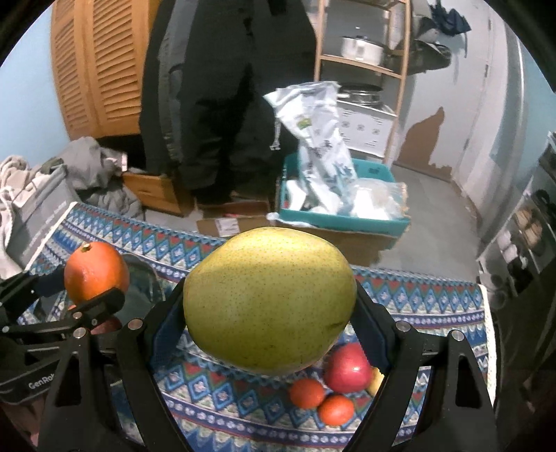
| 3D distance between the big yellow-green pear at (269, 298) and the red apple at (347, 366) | 218 millimetres |
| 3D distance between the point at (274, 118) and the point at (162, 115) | 324 millimetres |
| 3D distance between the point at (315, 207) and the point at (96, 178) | 838 millimetres |
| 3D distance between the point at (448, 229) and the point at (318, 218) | 1081 millimetres |
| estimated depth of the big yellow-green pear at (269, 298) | 78 millimetres |
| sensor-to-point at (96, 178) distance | 649 millimetres |
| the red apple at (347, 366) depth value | 208 millimetres |
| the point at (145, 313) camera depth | 296 millimetres |
